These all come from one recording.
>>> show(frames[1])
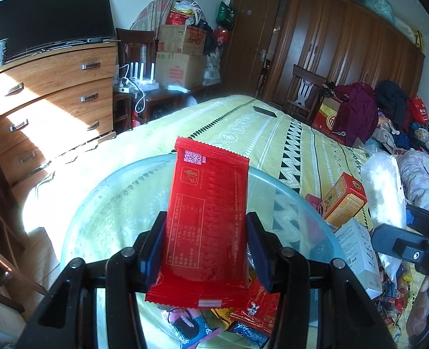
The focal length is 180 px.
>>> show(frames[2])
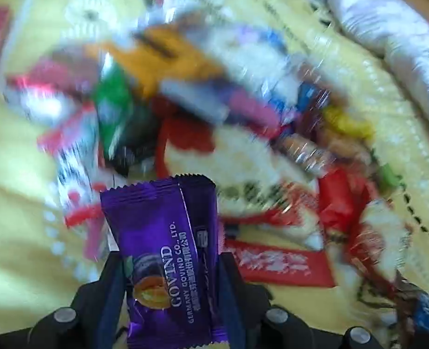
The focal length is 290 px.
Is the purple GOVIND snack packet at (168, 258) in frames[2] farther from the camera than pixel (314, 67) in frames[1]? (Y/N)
N.
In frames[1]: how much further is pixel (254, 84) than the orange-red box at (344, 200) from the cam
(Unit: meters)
1.9 metres.
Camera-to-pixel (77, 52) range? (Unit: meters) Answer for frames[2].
0.2 metres.
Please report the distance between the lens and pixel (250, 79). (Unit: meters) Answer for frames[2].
0.2 metres.
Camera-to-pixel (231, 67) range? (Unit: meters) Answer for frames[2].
0.2 metres.
